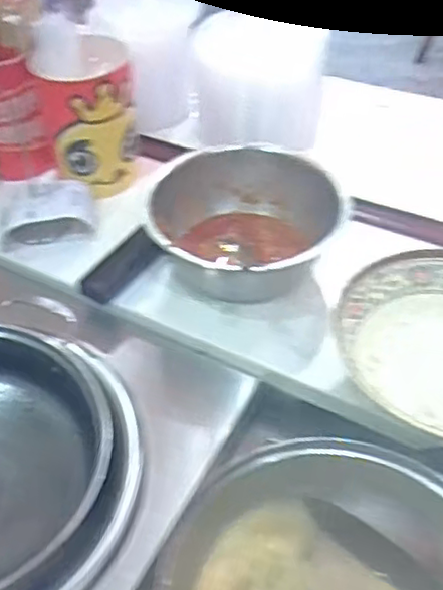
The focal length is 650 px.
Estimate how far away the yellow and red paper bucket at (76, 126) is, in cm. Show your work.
Opposite edges: (81, 34), (124, 190)
Real span ≈ 20.2 cm
Span in pixels = sqrt((124 - 81)^2 + (190 - 34)^2) = 162 px
Depth = focal length * real span / span in pixels = 650 * 20.2 / 162 = 81.0 cm
